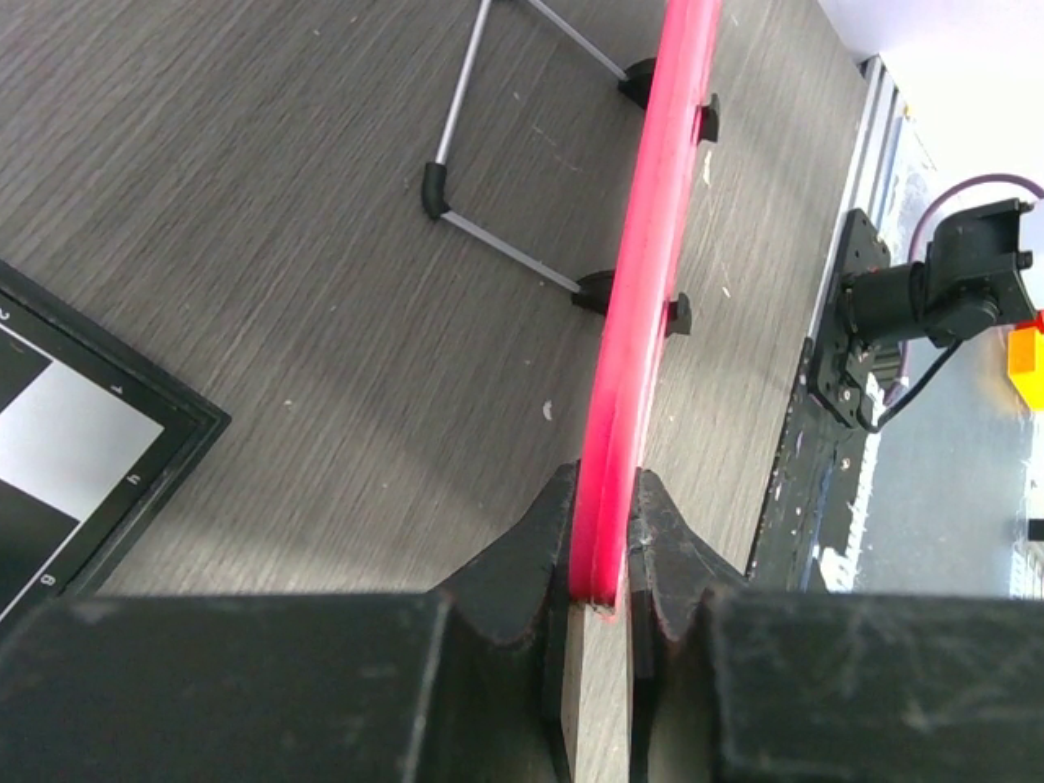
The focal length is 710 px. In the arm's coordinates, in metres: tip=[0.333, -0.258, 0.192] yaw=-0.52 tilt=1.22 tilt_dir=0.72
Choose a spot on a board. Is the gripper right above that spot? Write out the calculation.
Board: at (66, 433)
Going straight down, the gripper lands at: (306, 513)
Error right in the image ≈ -0.082 m
Error up in the image ≈ 0.020 m
Image right, in the arm's axes = (cos(yaw), sin(yaw)) = (cos(-0.52), sin(-0.52)) = (0.868, -0.497)
Image up, in the arm's axes = (-sin(yaw), cos(yaw)) = (0.497, 0.868)
Move = error right * image right + error up * image up = -0.082 * (0.868, -0.497) + 0.020 * (0.497, 0.868) = (-0.061, 0.058) m
Target = tip + move = (0.333, -0.258) + (-0.061, 0.058) = (0.272, -0.200) m
Distance to move = sqrt((-0.061)^2 + 0.058^2) = 0.084 m
Lined up (within 0.02 m)? 0.084 >= 0.02, so no
